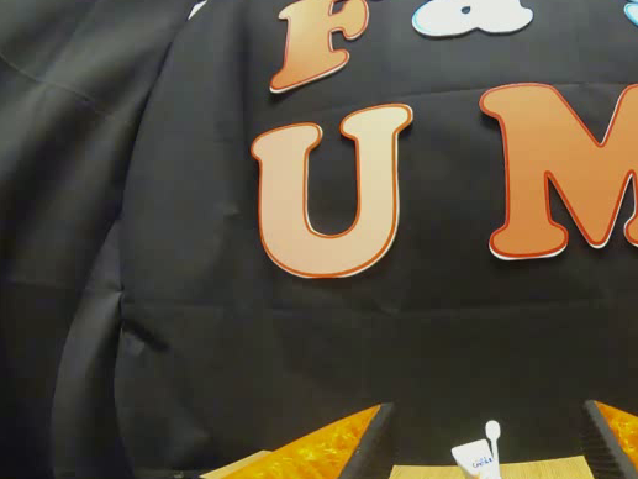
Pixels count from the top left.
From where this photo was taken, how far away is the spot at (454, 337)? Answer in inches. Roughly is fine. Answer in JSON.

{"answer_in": 23}

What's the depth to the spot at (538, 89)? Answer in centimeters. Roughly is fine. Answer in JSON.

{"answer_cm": 55}

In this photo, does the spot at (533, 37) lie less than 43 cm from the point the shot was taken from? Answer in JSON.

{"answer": false}

